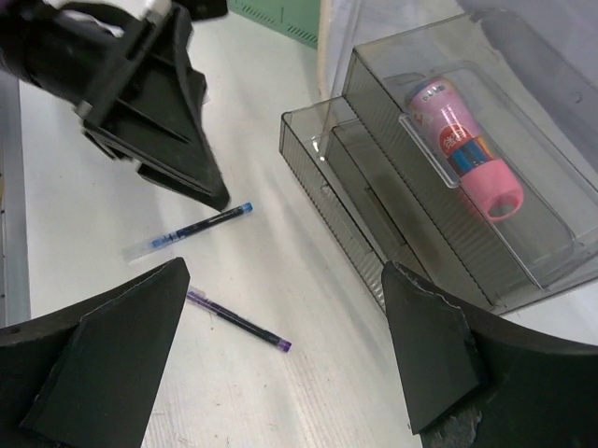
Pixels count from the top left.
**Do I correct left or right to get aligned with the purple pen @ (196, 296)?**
From what I can see, left.

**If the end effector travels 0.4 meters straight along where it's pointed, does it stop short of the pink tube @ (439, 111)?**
No

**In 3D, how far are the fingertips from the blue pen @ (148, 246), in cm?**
It's 27.3 centimeters.

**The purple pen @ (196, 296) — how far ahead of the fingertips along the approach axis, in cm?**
Still 9.1 centimeters.

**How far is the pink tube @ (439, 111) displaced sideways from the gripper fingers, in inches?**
Probably 4.8 inches to the right.

